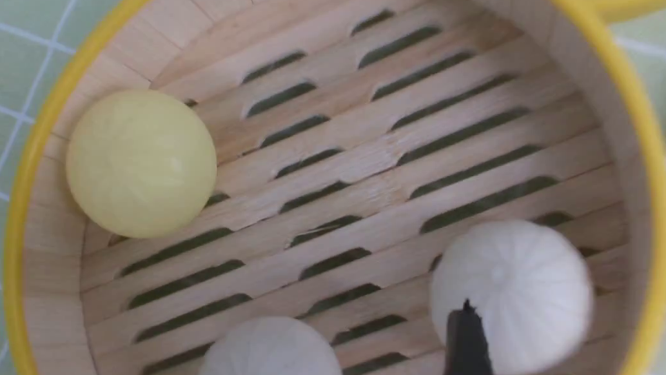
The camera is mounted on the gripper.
pixel [39, 16] depth estimate: 0.309 meters
pixel [467, 347] z-depth: 0.096 meters
range pixel [228, 323] to pixel [467, 347]: 0.152 meters
pixel [357, 236] distance from pixel [39, 16]: 0.209 meters
dist pixel [443, 82] to pixel [326, 252]: 0.077 meters
depth reading for pixel [443, 82]: 0.215 meters
